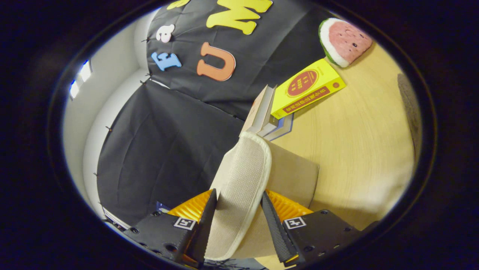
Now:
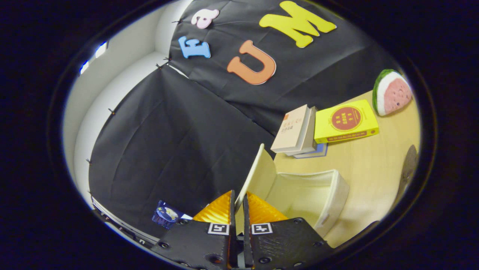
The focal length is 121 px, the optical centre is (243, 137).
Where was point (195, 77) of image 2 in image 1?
[175, 86]
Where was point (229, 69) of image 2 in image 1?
[199, 73]
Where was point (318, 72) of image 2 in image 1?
[273, 51]
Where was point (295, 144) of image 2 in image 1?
[251, 124]
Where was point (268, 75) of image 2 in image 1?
[231, 69]
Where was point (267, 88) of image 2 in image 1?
[234, 81]
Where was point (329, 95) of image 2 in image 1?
[295, 71]
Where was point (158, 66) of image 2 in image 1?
[142, 82]
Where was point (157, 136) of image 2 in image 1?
[150, 144]
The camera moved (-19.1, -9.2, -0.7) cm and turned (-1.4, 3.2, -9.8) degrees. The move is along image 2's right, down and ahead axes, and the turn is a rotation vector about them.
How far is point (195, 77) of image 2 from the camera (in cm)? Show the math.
In image 1: (175, 86)
Lens distortion: too large to triangulate
Estimated depth: about 98.1 cm
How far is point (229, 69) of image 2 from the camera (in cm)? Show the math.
In image 1: (199, 73)
Lens distortion: too large to triangulate
Estimated depth: about 77.8 cm
